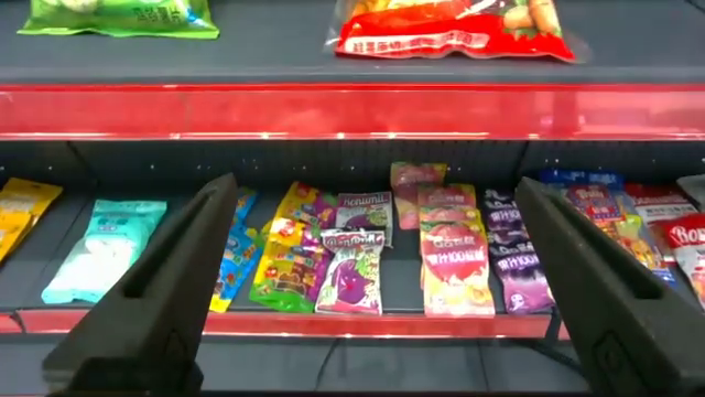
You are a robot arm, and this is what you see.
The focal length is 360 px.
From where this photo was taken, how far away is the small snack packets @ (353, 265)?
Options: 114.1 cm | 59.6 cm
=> 59.6 cm
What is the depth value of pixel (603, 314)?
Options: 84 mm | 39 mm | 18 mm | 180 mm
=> 84 mm
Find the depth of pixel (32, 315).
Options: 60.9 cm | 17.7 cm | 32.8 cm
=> 60.9 cm
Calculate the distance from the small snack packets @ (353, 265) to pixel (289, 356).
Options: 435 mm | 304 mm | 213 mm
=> 435 mm
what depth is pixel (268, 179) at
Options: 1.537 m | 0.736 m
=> 0.736 m
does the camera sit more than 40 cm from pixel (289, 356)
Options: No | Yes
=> Yes
